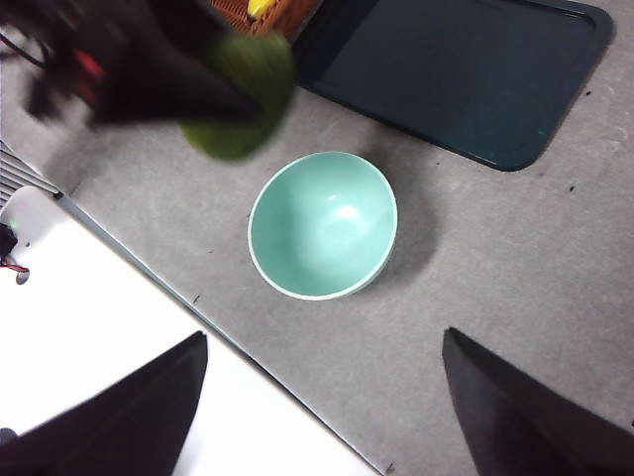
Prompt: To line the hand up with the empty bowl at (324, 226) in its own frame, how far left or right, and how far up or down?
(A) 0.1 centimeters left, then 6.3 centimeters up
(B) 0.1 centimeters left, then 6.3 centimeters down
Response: (B) 0.1 centimeters left, then 6.3 centimeters down

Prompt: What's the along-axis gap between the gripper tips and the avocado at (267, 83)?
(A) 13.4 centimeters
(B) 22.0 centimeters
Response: (A) 13.4 centimeters

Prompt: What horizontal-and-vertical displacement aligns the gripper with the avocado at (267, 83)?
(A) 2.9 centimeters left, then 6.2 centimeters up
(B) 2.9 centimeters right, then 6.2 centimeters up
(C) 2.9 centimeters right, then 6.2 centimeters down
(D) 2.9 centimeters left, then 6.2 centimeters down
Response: (A) 2.9 centimeters left, then 6.2 centimeters up

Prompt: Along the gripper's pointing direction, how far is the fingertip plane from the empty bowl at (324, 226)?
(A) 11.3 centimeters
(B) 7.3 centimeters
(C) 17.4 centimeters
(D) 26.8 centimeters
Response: (D) 26.8 centimeters

